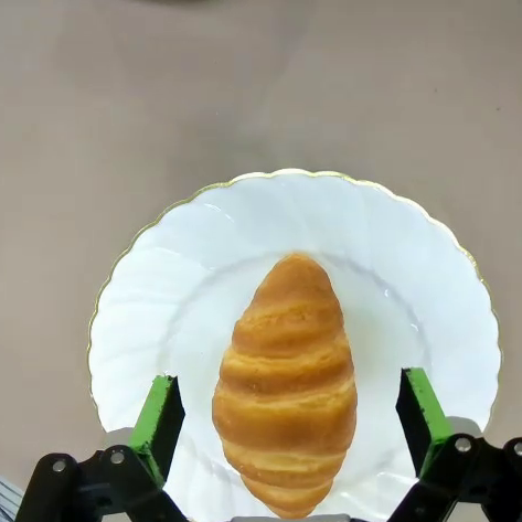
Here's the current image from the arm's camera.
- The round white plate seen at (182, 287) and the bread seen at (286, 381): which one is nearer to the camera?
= bread
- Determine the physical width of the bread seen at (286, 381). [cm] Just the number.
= 6.5
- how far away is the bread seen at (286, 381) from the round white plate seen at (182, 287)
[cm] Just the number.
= 7.0
